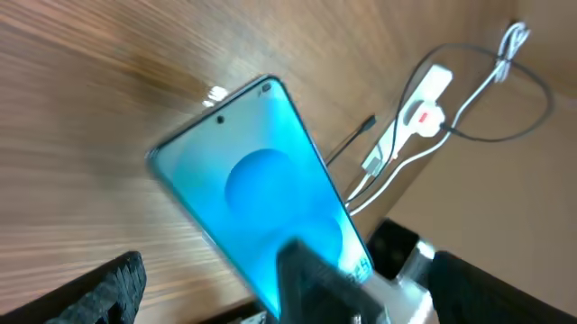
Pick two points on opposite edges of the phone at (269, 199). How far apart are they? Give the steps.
Real span: about 6.8 cm
Opposite edges: (206, 232), (326, 171)
Span in the image = sqrt((326 - 206)^2 + (232 - 171)^2) = 135 px
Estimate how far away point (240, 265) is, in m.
0.14
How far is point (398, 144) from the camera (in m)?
0.49
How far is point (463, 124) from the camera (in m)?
0.80
